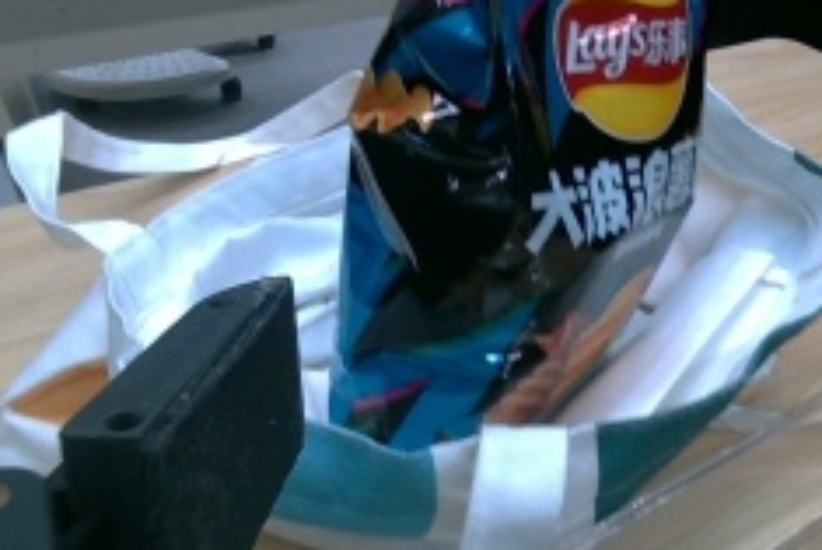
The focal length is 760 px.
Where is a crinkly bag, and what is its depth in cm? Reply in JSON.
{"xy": [529, 99], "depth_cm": 20.8}
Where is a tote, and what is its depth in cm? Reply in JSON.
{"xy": [459, 509], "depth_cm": 20.6}
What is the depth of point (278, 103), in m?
1.919
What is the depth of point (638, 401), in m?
0.257
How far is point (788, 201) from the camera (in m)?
0.329
